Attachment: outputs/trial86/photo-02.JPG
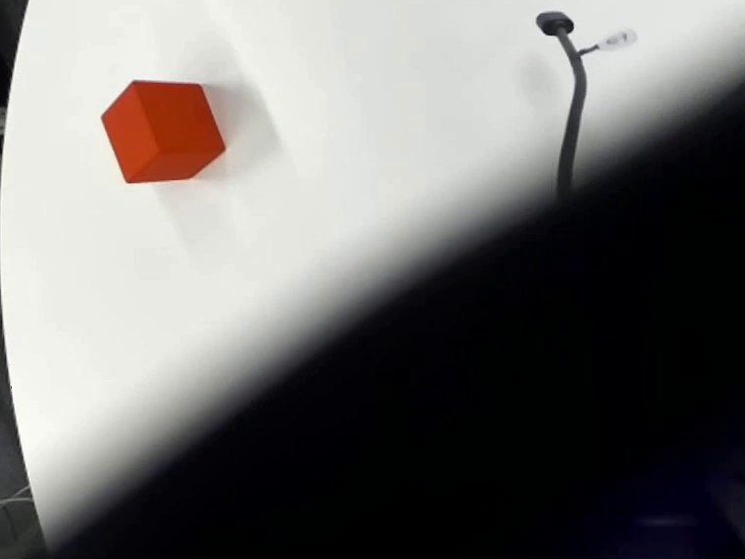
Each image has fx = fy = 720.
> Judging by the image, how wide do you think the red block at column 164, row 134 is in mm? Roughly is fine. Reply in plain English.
Approximately 74mm.
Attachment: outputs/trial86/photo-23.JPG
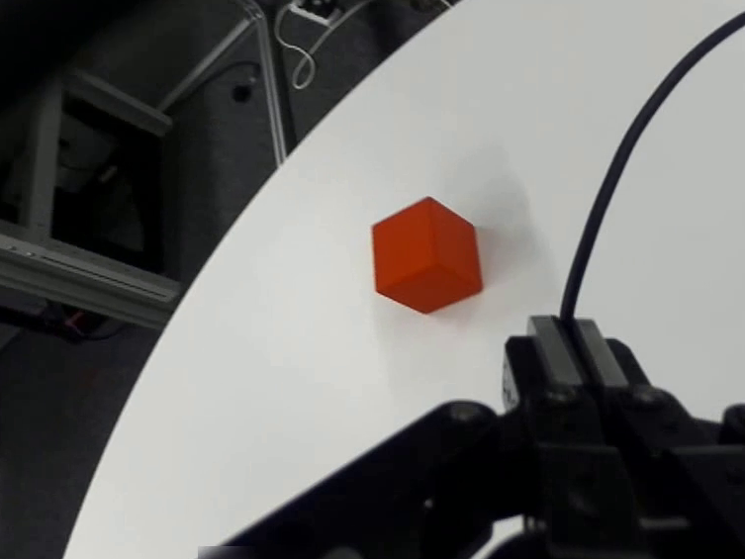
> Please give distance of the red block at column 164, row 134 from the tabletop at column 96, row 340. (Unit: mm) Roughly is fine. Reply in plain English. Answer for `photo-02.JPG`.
approx 303mm
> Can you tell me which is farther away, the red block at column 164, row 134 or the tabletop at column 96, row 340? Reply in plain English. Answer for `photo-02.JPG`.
The tabletop is farther.
